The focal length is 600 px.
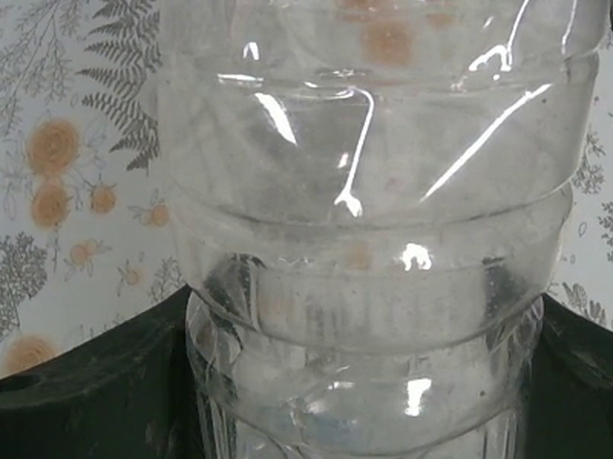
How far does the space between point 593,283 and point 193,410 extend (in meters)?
0.27

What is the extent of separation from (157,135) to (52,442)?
0.36 meters

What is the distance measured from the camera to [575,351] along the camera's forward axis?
8.7cm

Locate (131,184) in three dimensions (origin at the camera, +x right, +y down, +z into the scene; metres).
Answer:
(-0.114, -0.030, 0.404)

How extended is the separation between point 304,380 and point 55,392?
0.03m

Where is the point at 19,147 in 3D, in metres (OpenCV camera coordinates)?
(-0.199, -0.058, 0.433)

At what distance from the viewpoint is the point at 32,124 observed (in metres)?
0.43

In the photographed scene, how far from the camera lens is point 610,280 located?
315mm

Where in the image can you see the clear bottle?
(374, 181)

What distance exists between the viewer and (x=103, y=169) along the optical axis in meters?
0.41

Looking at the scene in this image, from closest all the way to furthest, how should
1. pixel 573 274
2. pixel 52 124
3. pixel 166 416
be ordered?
pixel 166 416 < pixel 573 274 < pixel 52 124

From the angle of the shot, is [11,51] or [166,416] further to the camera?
[11,51]

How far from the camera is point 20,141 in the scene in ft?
1.42

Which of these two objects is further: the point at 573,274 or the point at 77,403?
the point at 573,274

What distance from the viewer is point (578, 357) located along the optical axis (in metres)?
0.09

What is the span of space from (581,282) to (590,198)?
0.157 feet

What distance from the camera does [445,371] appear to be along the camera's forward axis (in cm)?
7.2

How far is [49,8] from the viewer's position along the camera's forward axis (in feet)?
1.47
